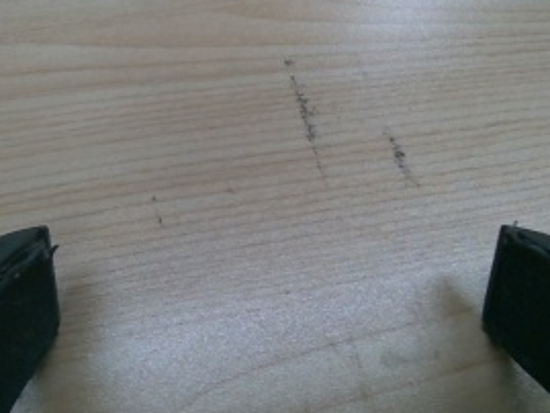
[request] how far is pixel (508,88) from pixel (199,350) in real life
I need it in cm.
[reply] I'd say 11.1cm.
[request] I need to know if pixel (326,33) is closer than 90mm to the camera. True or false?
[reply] False.
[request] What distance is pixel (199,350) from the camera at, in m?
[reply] Maybe 0.092m.
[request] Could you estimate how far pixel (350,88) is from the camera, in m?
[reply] About 0.129m from the camera.
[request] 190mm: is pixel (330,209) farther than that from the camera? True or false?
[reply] False.
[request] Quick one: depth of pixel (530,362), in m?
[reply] Roughly 0.081m.
